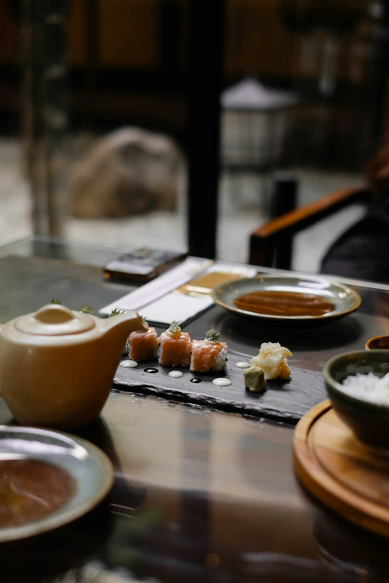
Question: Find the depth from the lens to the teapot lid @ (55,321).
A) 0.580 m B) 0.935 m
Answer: B

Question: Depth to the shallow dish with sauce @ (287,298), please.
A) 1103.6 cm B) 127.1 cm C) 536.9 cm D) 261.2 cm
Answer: B

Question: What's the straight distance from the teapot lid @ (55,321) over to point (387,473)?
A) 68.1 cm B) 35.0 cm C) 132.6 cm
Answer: B

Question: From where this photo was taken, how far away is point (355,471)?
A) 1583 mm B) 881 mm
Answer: B

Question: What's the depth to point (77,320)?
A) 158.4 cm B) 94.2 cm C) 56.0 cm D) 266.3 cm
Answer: B

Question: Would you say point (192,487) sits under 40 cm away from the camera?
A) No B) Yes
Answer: A

